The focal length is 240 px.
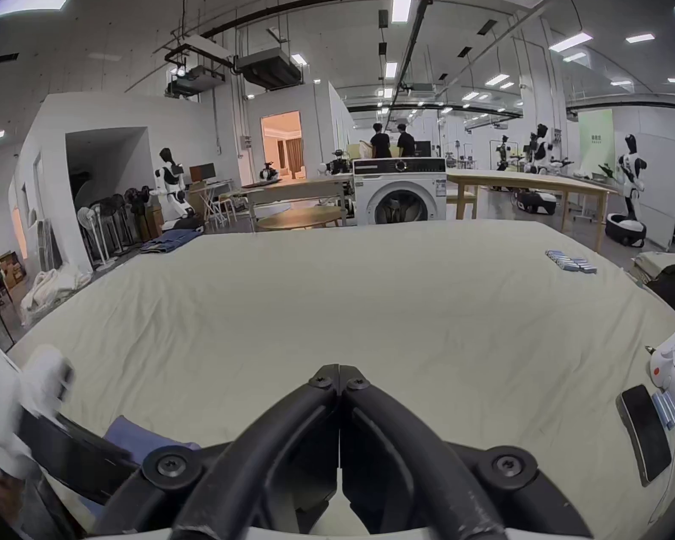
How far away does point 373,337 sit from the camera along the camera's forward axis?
1.239 feet

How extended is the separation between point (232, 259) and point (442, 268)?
25.74 inches

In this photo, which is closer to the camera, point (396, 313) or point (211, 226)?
point (396, 313)

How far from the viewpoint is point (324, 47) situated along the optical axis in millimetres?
5977

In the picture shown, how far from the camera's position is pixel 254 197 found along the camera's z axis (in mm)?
1646

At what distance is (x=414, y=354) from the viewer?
33.0cm

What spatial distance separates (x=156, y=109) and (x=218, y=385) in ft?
19.49

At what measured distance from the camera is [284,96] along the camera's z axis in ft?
17.05

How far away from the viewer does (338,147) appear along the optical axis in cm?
615.7

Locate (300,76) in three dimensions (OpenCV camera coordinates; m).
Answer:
(-0.980, -5.018, 4.925)

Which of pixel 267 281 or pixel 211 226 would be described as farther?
pixel 211 226

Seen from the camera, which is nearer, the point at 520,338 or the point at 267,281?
the point at 520,338

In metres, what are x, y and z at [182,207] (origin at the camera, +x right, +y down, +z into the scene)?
(-2.468, -0.976, 3.258)

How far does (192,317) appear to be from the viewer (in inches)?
18.04

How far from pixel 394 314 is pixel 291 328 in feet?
0.61

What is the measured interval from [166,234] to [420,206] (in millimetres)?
1507

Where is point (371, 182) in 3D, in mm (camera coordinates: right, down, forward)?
(210, -534, 1400)

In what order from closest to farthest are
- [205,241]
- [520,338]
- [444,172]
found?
[520,338], [205,241], [444,172]

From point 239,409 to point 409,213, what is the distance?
1496mm

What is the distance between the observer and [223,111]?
4.83 metres

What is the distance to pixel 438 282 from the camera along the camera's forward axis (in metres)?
0.51

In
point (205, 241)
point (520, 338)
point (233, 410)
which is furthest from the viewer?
point (205, 241)

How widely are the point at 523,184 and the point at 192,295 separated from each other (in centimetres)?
185.8
